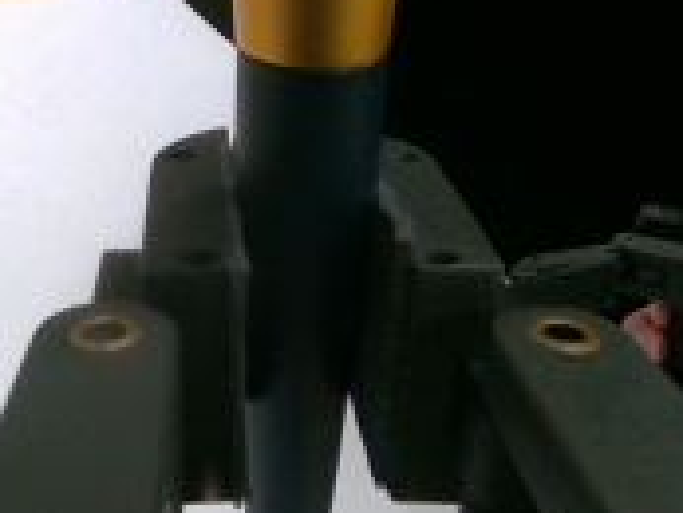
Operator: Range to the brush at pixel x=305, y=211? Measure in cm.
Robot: about 9.5 cm
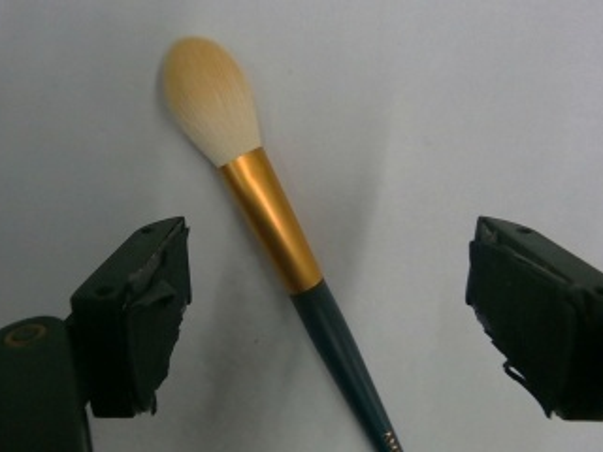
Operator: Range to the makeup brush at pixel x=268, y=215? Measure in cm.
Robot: about 12.3 cm
